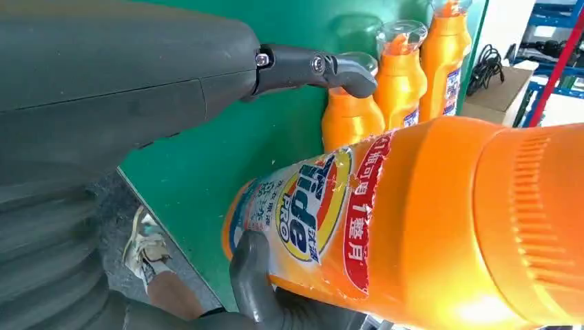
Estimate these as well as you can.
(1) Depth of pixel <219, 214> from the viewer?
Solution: Maybe 11.8 in.
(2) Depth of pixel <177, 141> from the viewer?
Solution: Maybe 9.4 in.
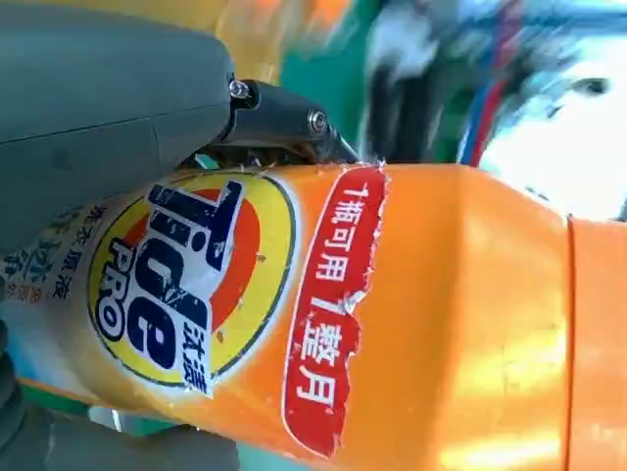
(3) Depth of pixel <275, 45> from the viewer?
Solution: Maybe 17.6 in.
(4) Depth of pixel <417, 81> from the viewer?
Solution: Maybe 33.9 in.
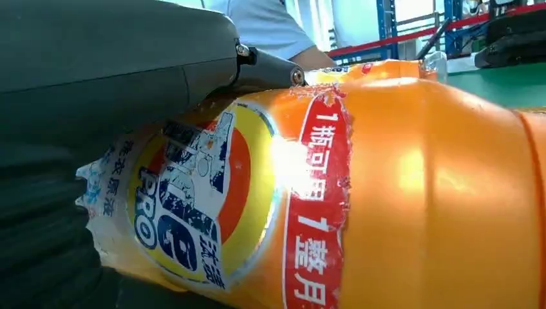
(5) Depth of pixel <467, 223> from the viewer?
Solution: Maybe 2.8 in.
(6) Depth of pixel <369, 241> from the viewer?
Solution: Maybe 3.1 in.
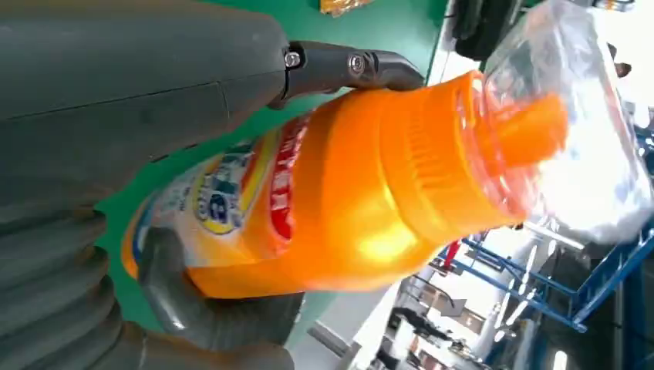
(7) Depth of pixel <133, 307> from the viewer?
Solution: Maybe 12.7 in.
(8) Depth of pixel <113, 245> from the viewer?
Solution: Maybe 11.1 in.
